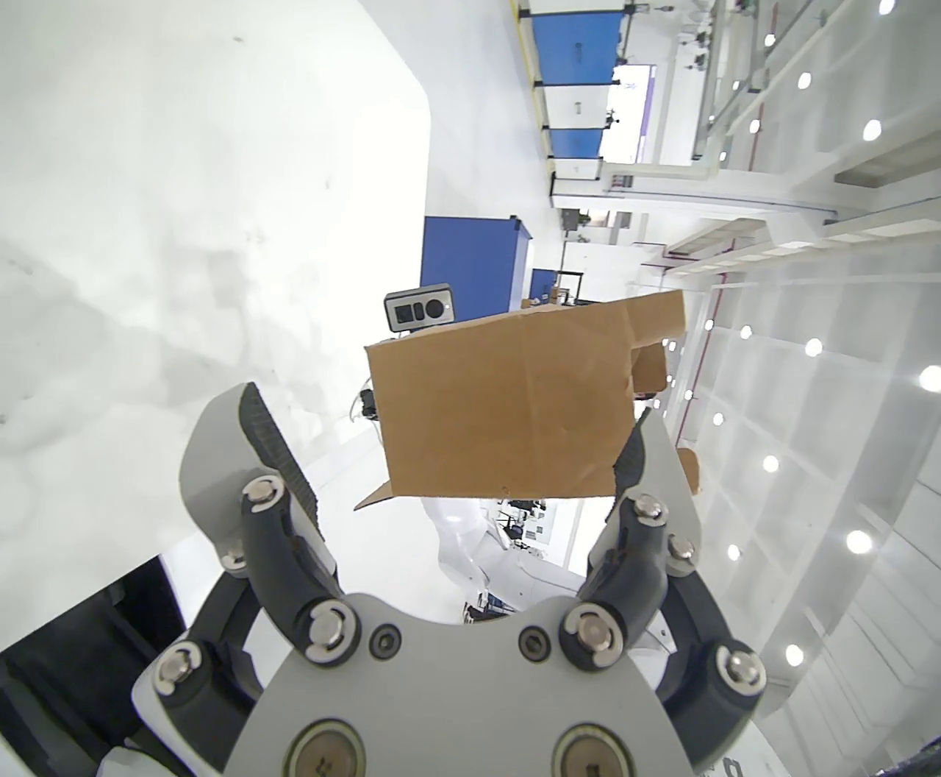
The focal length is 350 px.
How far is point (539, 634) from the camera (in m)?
0.063
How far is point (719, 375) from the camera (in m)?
6.600
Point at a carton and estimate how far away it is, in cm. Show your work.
Location: (506, 405)
Endpoints: (523, 311), (546, 498)
Size in the image = sqrt((546 - 523)^2 + (498 - 311)^2) = 188 px
True size: about 8.1 cm
Depth = focal length * true size / size in the image = 350 * 8.1 / 188 = 15.1 cm
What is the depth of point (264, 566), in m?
0.066
